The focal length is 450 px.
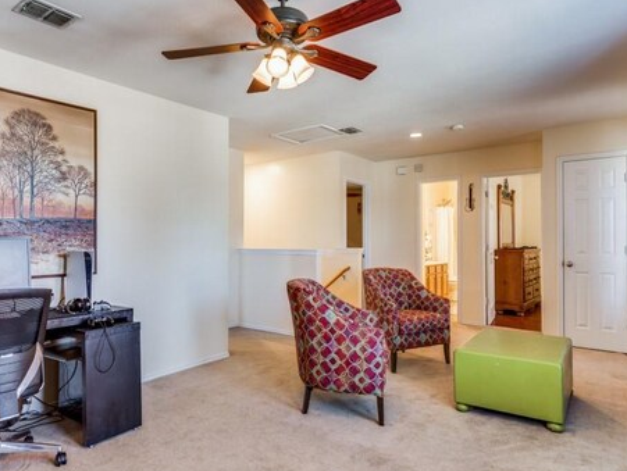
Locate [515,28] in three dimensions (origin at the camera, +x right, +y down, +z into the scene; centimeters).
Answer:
(120, -124, 272)

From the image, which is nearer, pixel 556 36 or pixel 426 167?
pixel 556 36

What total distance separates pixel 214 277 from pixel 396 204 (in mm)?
3524

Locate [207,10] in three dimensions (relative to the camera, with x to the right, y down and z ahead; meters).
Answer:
(-0.58, -1.23, 2.38)

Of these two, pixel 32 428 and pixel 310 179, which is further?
pixel 310 179

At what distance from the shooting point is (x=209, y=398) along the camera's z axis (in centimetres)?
343

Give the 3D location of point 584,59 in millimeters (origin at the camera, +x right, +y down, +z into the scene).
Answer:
(1869, -1228, 3198)

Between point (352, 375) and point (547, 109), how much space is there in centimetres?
323

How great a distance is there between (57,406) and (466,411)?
285 centimetres

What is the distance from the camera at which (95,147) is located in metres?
3.39

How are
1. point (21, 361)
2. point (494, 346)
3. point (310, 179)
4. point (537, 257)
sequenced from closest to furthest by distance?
point (21, 361), point (494, 346), point (310, 179), point (537, 257)

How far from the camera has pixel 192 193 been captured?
4.22 meters

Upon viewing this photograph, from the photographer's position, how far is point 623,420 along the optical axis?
315 centimetres

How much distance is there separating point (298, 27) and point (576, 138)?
4177 mm

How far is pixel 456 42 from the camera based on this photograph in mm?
2879

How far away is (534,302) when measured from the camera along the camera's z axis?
765cm

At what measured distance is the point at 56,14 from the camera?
2405 millimetres

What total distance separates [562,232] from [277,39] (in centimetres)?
432

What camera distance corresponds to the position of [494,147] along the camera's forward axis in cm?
613

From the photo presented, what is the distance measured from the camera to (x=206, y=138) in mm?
4331

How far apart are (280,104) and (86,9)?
1978 millimetres

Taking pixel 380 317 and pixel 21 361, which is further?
pixel 380 317

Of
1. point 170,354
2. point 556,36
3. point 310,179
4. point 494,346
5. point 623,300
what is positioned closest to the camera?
point 556,36
